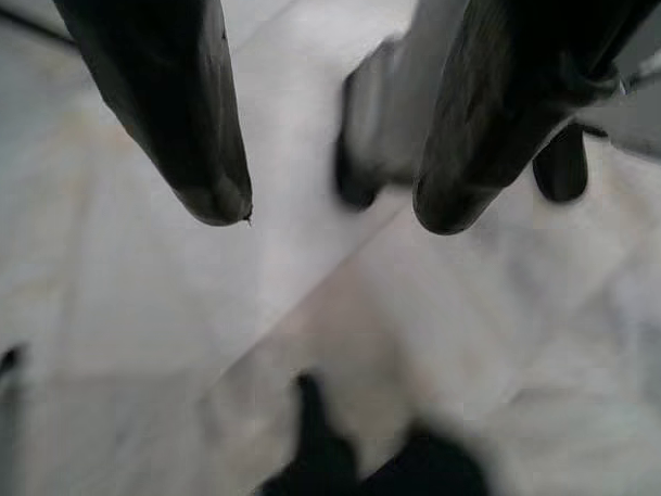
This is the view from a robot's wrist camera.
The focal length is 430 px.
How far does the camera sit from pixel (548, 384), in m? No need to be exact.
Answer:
about 0.61 m
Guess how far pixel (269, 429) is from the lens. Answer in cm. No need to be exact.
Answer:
about 59 cm
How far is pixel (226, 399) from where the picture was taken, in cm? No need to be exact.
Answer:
about 59 cm
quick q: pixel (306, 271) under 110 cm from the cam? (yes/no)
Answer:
yes
